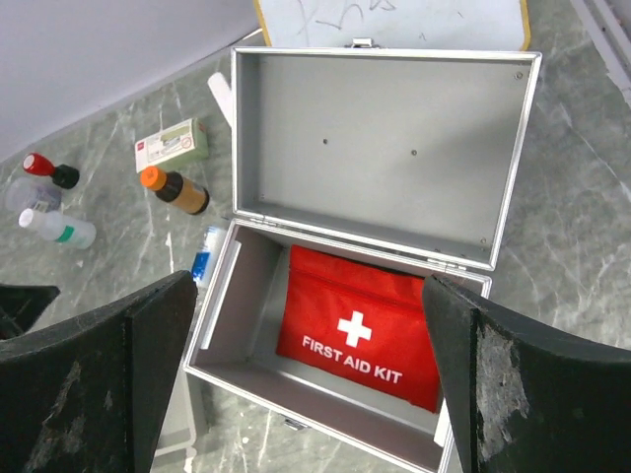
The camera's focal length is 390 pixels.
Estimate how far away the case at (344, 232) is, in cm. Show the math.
True span ≈ 25.1 cm
Edge pixels: (234, 208), (494, 266)
Apparent span = √((494 − 234)² + (266 − 208)²) = 266 px
Distance from the camera = focal length × true span ÷ apparent span = 390 × 25.1 ÷ 266 = 36.8 cm
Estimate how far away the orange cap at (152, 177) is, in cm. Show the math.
True span ≈ 3.3 cm
Edge pixels: (142, 172), (165, 184)
Apparent span = √((165 − 142)² + (184 − 172)²) = 26 px
Distance from the camera = focal length × true span ÷ apparent span = 390 × 3.3 ÷ 26 = 49.5 cm
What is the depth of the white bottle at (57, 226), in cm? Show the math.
True span ≈ 4.3 cm
Edge pixels: (54, 240), (60, 213)
Apparent span = √((60 − 54)² + (240 − 213)²) = 28 px
Distance from the camera = focal length × true span ÷ apparent span = 390 × 4.3 ÷ 28 = 59.9 cm
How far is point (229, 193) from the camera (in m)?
0.560
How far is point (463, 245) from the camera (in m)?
0.336
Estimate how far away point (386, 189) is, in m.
0.360
